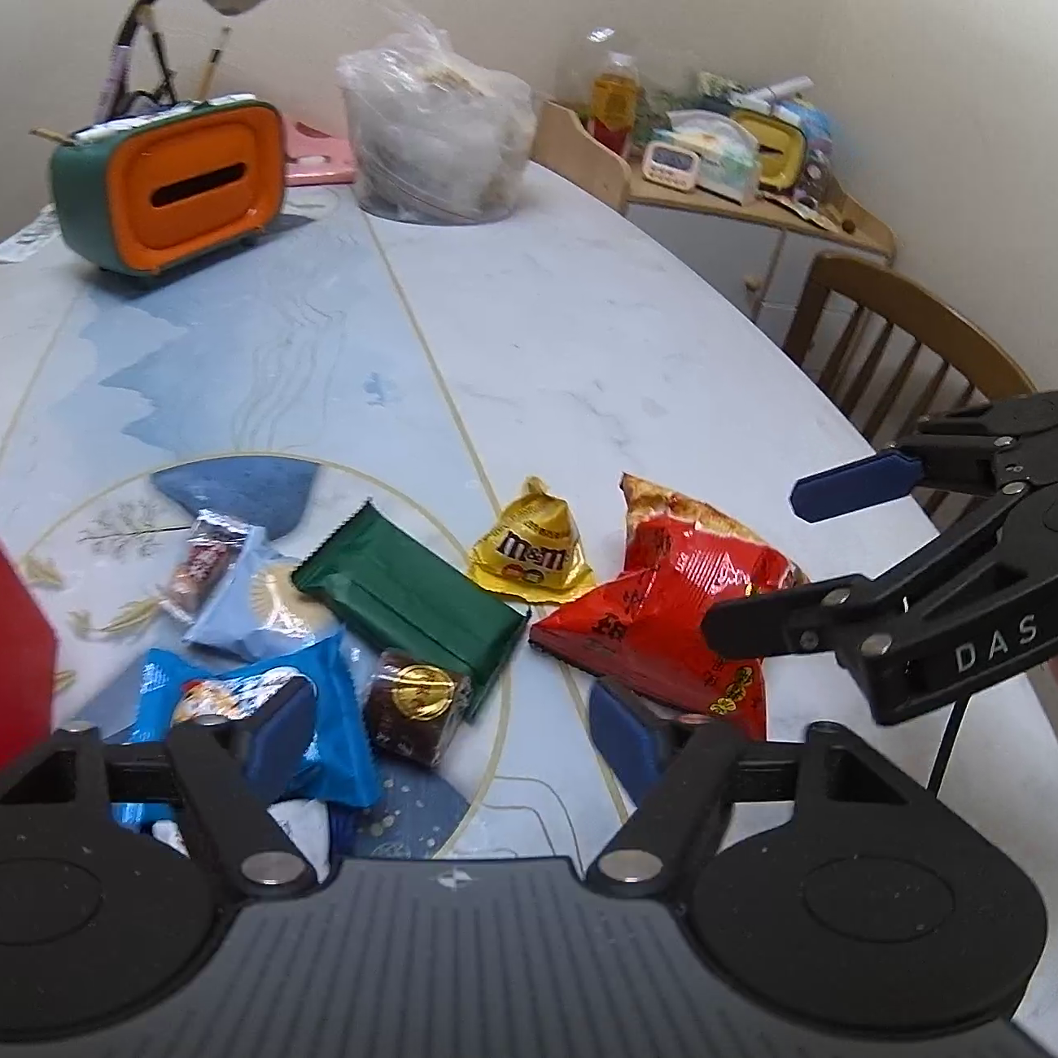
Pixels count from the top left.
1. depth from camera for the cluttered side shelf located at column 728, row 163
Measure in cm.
Roughly 69.1 centimeters from the viewpoint.
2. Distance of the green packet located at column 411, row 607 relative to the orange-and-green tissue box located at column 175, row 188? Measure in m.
It comes to 0.423 meters.
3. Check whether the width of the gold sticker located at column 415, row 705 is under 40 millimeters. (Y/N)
Y
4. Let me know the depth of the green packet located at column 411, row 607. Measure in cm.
23.6 centimeters or so.
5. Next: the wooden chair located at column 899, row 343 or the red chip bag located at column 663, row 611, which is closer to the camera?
The red chip bag, by the look of it.
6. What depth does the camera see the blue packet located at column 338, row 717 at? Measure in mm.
Somewhere near 192 millimeters.
